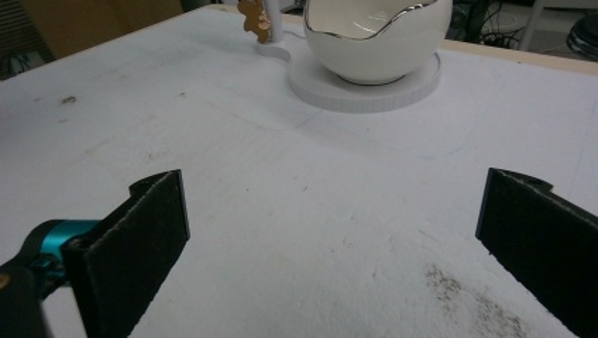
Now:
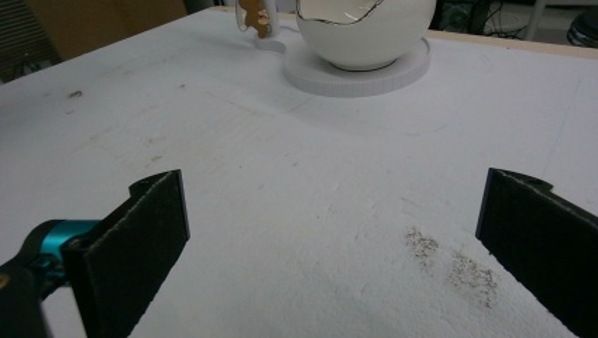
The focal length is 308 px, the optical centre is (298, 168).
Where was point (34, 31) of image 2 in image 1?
[21, 21]
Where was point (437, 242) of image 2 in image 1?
[460, 283]
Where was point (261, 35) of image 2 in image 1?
[262, 41]
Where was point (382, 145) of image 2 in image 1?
[396, 169]
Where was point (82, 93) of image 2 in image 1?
[76, 99]
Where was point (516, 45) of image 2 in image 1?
[527, 59]
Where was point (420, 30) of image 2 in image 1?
[435, 45]
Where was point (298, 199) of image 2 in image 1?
[310, 229]
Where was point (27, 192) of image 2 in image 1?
[19, 212]
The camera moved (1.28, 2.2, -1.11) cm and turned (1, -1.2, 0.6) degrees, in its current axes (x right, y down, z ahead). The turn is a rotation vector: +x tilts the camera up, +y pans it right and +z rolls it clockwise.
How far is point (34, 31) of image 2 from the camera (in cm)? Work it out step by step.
In image 1: (21, 21)
Lens distortion: small
Without the rotation = (21, 21) rotated by (-1, 1.2, -0.6) degrees = (33, 33)
Shift in y = 33 − 31 = 2 px, too small to triangulate
Depth by eye ≈ 182.7 cm
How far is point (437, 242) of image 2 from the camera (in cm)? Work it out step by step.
In image 1: (460, 283)
Lens distortion: small
Without the rotation = (460, 283) rotated by (-1, 1.2, -0.6) degrees = (471, 289)
Shift in y = 289 − 242 = 47 px
Pixels from centre = 289 − 168 = 121 px
Depth = (focal length × move down − pixels from centre × move ahead) / shift = (308 × 2.2 − 121 × (-1.11)) / 47 = (677.6 − (-134.31)) / 47 = 811.91 / 47 = 17.3 cm
